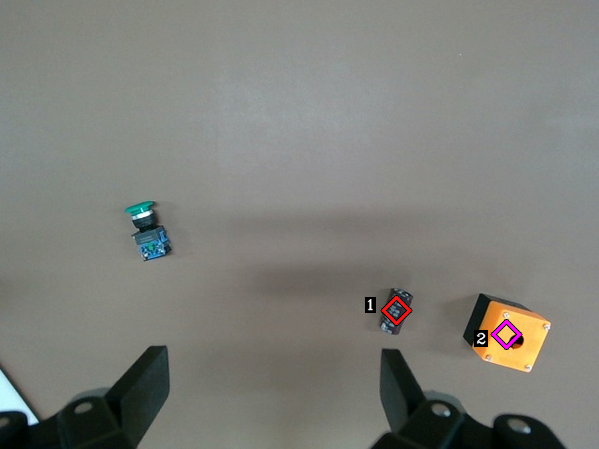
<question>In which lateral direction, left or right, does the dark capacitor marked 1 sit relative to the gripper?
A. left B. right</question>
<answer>B. right</answer>
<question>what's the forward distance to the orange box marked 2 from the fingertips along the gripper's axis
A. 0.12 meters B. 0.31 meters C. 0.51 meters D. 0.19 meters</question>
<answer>B. 0.31 meters</answer>
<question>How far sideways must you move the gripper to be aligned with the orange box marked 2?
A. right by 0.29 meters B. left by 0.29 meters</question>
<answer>A. right by 0.29 meters</answer>
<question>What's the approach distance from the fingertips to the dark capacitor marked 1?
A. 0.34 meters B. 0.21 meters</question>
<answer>A. 0.34 meters</answer>
